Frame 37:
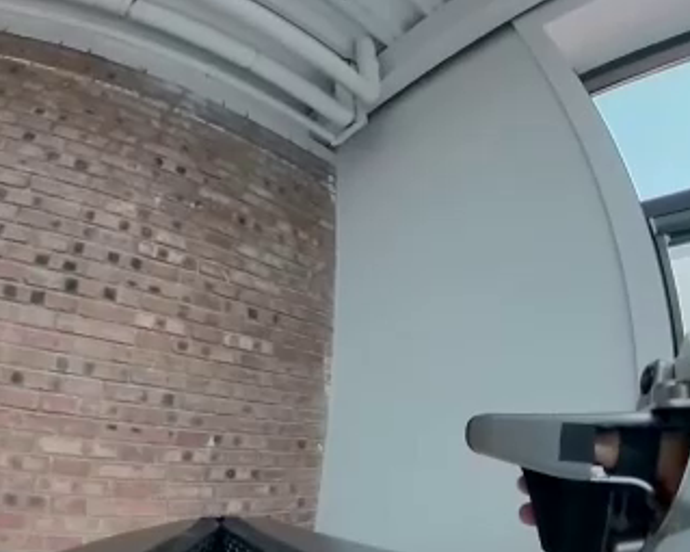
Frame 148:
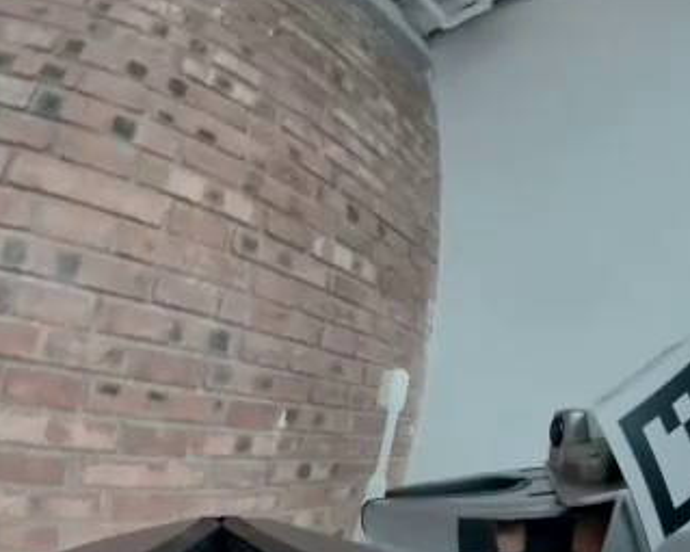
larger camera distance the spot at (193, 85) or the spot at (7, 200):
spot at (193, 85)
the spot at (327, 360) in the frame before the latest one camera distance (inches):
54.8
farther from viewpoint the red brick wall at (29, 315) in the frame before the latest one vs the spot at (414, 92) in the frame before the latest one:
spot at (414, 92) in the frame before the latest one
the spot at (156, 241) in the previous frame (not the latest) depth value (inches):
37.8
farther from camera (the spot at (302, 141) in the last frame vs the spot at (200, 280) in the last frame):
spot at (302, 141) in the last frame
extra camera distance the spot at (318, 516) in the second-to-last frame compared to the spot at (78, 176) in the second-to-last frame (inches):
12.2
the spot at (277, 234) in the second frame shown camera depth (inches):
24.6
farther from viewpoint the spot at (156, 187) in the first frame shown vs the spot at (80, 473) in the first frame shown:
spot at (156, 187) in the first frame shown
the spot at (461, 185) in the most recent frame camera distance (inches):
46.2
